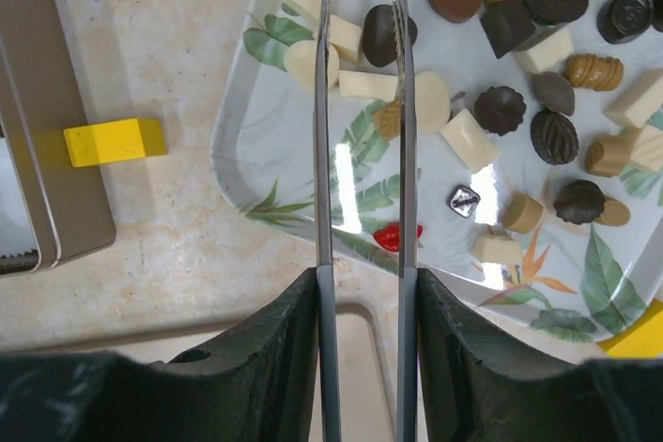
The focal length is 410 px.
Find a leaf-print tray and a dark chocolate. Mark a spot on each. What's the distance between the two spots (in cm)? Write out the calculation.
Leaf-print tray: pixel (578, 291), depth ~ 28.4 cm
Dark chocolate: pixel (580, 197), depth ~ 24.7 cm
Difference in the image plane ~ 6.6 cm
Depth difference = 28.4 - 24.7 = 3.7 cm
Distance = sqrt(difference in the image plane**2 + depth difference**2) = sqrt(6.6**2 + 3.7**2) = 7.6 cm
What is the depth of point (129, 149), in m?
0.256
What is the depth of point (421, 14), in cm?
24.9
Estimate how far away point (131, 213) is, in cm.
29.0
